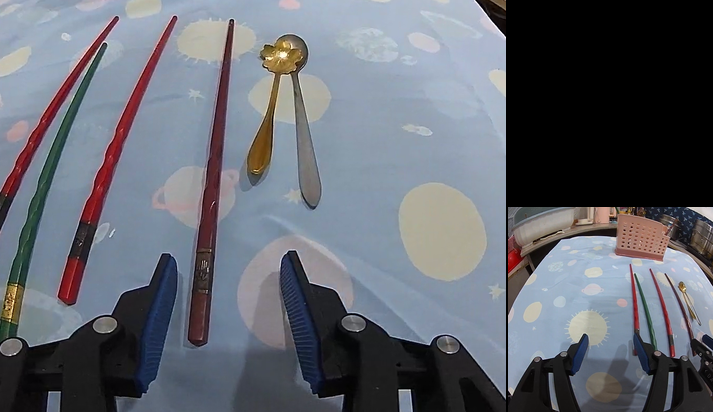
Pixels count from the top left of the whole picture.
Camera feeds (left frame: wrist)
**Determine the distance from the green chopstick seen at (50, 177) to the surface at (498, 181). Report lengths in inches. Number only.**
10.3

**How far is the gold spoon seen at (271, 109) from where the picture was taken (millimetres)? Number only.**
185

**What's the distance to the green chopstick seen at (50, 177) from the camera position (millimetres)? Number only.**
157

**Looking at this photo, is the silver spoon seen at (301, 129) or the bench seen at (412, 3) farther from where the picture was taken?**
bench

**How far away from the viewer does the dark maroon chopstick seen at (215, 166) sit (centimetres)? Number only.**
16.2

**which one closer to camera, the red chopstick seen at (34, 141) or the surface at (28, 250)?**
surface at (28, 250)

